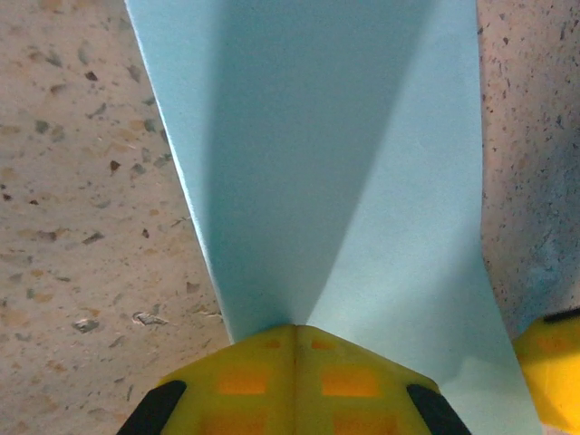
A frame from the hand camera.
- distance camera pixel (467, 43)
- 0.104 m
- distance camera pixel (54, 159)
- 0.060 m
- distance camera pixel (497, 128)
- 0.120 m
- distance camera pixel (441, 410)
- 0.056 m
- distance camera pixel (349, 168)
- 0.091 m
- distance camera pixel (297, 154)
- 0.083 m
- Give me the direct distance from pixel (54, 159) to pixel (297, 154).
- 0.048 m
